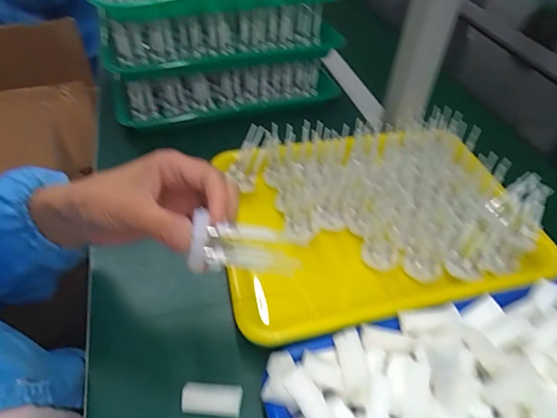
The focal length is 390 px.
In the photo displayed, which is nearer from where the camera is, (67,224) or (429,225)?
(67,224)

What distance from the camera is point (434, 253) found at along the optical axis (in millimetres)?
391

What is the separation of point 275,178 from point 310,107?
17.1cm

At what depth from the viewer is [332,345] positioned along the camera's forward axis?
32.5cm

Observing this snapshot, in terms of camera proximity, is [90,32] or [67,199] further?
[90,32]

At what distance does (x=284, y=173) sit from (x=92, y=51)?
2.689 ft

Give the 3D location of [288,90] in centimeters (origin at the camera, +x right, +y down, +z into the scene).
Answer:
(1.7, -19.1, 62.4)

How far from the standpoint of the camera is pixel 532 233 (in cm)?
39.1

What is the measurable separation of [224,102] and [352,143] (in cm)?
21.9

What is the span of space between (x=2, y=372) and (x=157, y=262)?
0.568 ft

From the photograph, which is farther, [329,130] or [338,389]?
[329,130]

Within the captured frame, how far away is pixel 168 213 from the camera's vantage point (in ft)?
0.86

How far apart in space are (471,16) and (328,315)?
1.03 metres

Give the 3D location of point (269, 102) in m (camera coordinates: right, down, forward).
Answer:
(-0.013, -0.162, 0.593)

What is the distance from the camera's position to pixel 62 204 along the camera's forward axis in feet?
0.92

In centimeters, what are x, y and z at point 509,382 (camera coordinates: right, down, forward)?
(18.7, 14.0, 30.4)

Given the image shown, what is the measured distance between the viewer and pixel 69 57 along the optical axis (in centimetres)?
98.1

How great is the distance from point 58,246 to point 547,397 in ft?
1.30

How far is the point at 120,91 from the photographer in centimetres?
58.0

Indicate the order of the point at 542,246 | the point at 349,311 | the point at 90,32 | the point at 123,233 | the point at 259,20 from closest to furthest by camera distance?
1. the point at 123,233
2. the point at 349,311
3. the point at 542,246
4. the point at 259,20
5. the point at 90,32

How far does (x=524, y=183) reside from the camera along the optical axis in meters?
0.42

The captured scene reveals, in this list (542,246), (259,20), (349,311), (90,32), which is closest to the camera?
(349,311)

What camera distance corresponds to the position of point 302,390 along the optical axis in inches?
11.16
